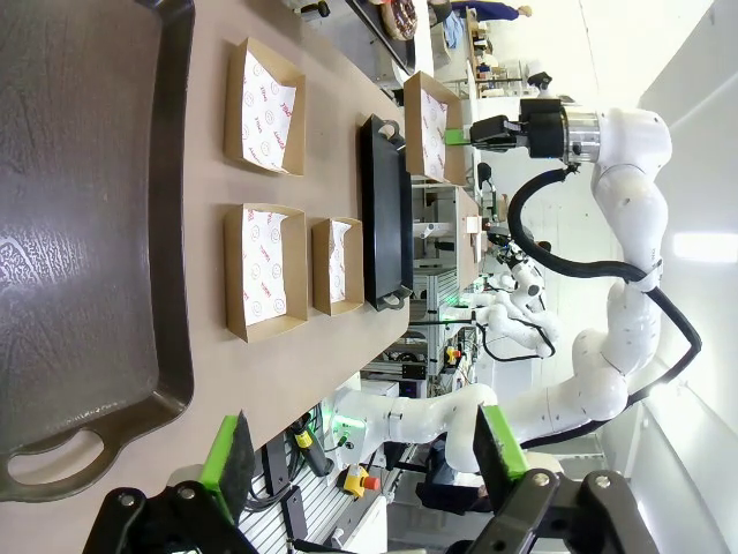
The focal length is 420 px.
how about point (x=599, y=239), is it farther than 9 m from the camera
Write 1 for yes and 0 for no.

0

Is point (x=469, y=335) at a shallower depth than point (x=546, y=103)? Write 1 for yes and 0 for no.

0

Where along the depth axis is point (x=421, y=331), counting from the camera in metres? Round it.

2.5 m, roughly.

Please tell me the depth of point (x=667, y=89) as seen from the camera. (Unit: metres) Round it.

Maybe 2.4 m.

Measure point (x=102, y=34) to point (x=599, y=239), straight line. (Unit: metres) Round it.

Around 4.5 m, point to point.

